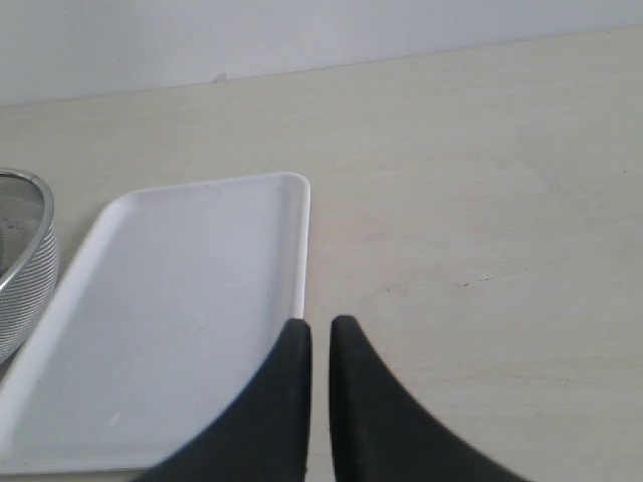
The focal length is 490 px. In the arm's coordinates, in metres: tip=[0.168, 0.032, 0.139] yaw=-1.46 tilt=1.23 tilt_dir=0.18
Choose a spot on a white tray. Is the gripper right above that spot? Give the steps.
White tray: at (177, 295)
Spot straight below the gripper: below the image
Error right in the image ≈ -0.137 m
Error up in the image ≈ 0.182 m
Image right, in the arm's axes = (cos(yaw), sin(yaw)) = (cos(-1.46), sin(-1.46)) = (0.111, -0.994)
Image up, in the arm's axes = (-sin(yaw), cos(yaw)) = (0.994, 0.111)
Move = error right * image right + error up * image up = -0.137 * (0.111, -0.994) + 0.182 * (0.994, 0.111) = (0.166, 0.156) m
Goal = tip + move = (0.168, 0.032) + (0.166, 0.156) = (0.334, 0.188) m
Length of the move = sqrt(0.166^2 + 0.156^2) = 0.228 m
Lined up (within 0.02 m)? 0.228 >= 0.02, so no
